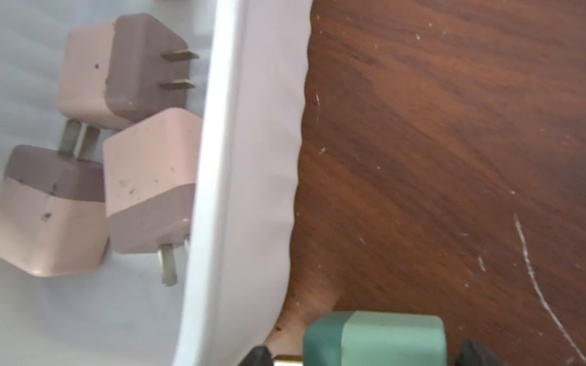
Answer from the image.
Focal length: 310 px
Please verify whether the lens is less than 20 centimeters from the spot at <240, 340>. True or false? True.
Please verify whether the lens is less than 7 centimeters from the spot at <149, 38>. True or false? False.
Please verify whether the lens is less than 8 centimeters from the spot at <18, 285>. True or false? False.
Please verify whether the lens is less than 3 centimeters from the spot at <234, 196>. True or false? False.
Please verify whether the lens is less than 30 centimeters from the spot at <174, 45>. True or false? True.
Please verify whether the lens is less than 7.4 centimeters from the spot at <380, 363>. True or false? False.
